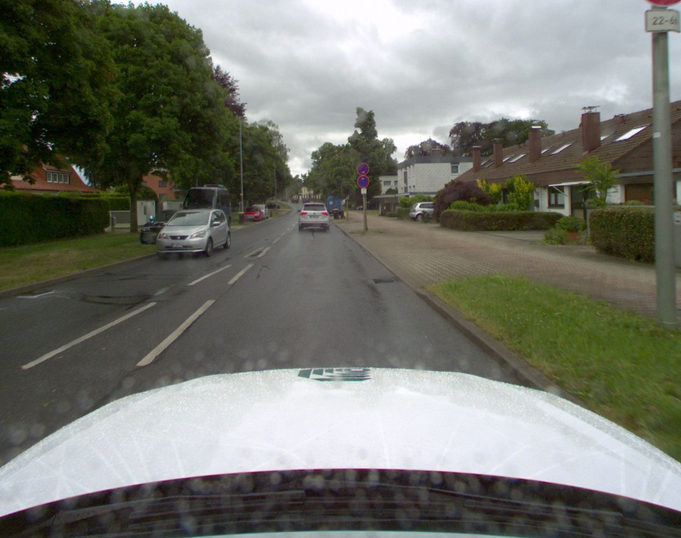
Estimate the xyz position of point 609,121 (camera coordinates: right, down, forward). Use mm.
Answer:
(16260, -8875, 26111)

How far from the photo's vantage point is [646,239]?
9.66m

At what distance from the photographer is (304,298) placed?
285 inches

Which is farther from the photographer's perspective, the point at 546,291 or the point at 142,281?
the point at 142,281

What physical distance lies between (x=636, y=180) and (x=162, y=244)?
62.6 ft

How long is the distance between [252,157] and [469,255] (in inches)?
1328

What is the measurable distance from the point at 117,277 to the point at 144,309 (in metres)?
3.95

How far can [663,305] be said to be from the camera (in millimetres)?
5851

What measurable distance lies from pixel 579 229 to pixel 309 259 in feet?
31.0

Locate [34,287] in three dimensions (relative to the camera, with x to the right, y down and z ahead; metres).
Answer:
(-6.23, 0.34, 8.94)

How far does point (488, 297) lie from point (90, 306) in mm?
6125

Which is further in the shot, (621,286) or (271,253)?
(271,253)

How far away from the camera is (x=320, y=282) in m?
8.74

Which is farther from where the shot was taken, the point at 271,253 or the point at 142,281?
the point at 271,253

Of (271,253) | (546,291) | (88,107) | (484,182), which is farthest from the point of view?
(484,182)

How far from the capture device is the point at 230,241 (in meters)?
16.3

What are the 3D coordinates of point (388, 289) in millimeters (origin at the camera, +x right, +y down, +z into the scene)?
(829, 314, 7973)

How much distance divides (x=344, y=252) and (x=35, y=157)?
30.9 feet

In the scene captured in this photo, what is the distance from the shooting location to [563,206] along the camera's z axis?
23601mm

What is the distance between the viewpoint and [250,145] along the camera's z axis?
4074 cm

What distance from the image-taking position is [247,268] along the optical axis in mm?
10683

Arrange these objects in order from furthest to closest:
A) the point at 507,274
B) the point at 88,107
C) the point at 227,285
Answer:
the point at 88,107 > the point at 227,285 > the point at 507,274

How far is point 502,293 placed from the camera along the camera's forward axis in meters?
6.37
